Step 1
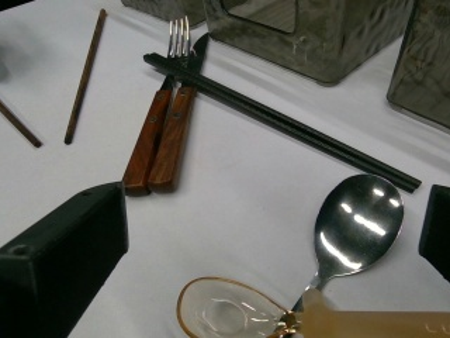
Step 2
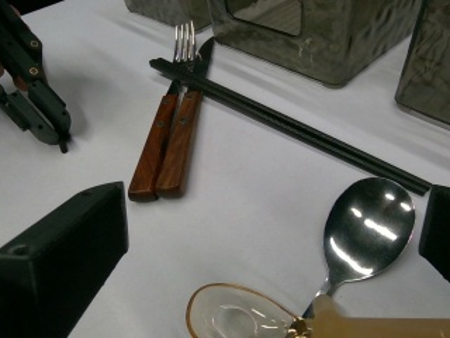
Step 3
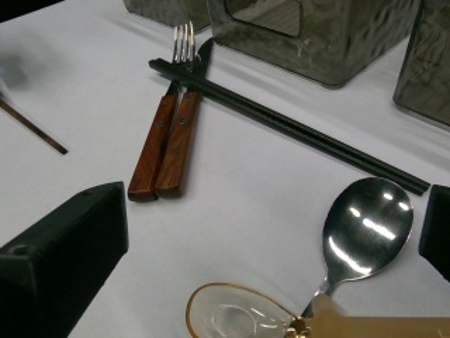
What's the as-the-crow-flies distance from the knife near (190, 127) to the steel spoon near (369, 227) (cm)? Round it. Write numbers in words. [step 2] thirteen centimetres
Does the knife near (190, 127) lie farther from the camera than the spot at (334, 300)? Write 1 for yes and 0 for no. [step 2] 1
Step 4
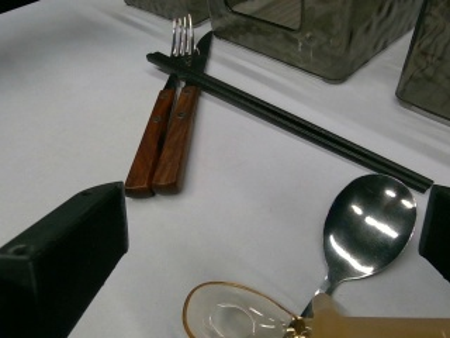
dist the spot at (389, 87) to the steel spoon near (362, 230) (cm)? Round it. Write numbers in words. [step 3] thirteen centimetres
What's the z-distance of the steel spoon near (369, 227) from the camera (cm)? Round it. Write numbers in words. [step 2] fourteen centimetres
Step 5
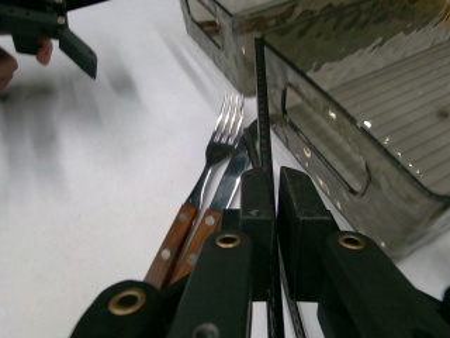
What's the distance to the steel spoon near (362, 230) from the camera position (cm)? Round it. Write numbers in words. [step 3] fourteen centimetres
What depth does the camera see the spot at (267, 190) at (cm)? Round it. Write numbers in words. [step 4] seventeen centimetres
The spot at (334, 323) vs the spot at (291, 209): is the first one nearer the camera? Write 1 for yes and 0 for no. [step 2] 1
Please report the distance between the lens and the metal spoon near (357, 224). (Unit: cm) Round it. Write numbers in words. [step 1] fourteen centimetres
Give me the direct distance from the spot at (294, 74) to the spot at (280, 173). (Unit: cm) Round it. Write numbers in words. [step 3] eleven centimetres
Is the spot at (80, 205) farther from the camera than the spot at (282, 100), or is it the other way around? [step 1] the spot at (282, 100)
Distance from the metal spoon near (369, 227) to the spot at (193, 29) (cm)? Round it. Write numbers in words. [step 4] twenty-five centimetres
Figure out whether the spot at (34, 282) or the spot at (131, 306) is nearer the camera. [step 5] the spot at (131, 306)
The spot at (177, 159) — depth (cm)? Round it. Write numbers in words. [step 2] nineteen centimetres
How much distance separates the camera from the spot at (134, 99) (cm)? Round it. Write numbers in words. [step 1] twenty-six centimetres
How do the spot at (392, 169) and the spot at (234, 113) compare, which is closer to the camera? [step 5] the spot at (392, 169)
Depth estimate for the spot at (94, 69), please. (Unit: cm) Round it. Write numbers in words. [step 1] thirty centimetres
